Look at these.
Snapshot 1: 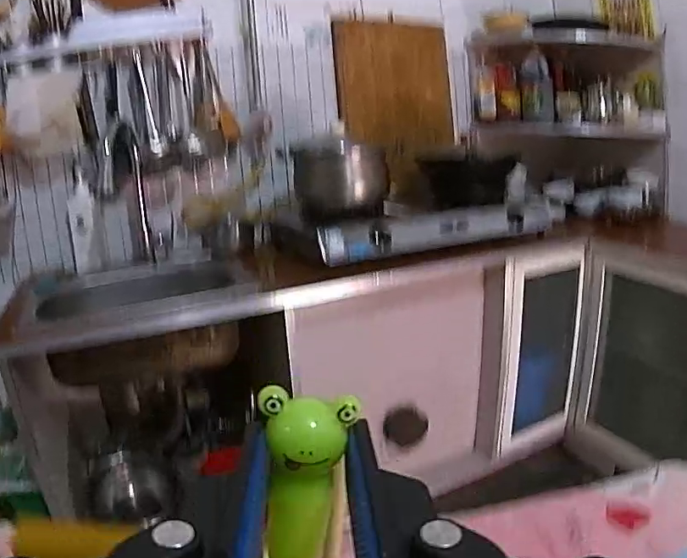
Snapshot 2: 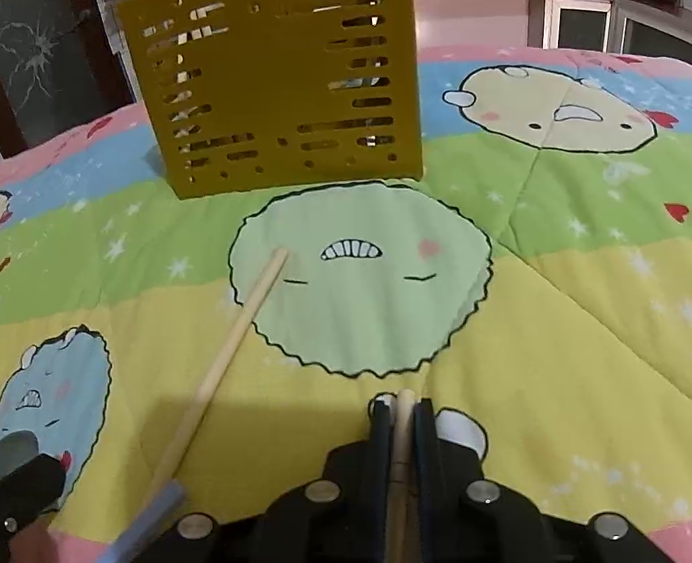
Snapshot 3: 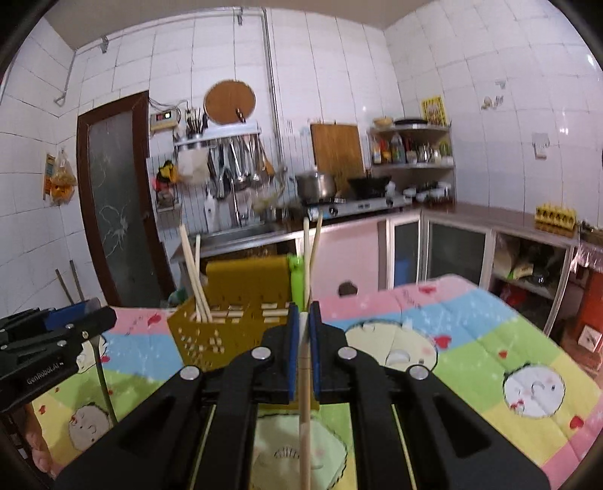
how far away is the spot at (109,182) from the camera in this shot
Approximately 1.18m.
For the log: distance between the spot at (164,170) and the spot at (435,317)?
It comes to 1.43m.
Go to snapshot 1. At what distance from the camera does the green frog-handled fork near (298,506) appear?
0.11m or so.
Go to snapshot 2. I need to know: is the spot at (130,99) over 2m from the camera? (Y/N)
N
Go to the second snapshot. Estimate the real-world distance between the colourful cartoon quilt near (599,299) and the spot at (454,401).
~0.07m
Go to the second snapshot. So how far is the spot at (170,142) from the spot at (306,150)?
About 0.08m, straight-line.
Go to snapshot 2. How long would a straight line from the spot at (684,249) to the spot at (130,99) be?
Approximately 1.72m.
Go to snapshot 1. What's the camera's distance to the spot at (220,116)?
Looks like 1.37m.
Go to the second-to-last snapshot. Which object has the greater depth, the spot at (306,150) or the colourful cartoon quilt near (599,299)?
The spot at (306,150) is the farther one.
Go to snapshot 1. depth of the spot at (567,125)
Its depth is about 1.59m.
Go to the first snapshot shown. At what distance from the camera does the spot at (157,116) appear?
Roughly 1.28m.
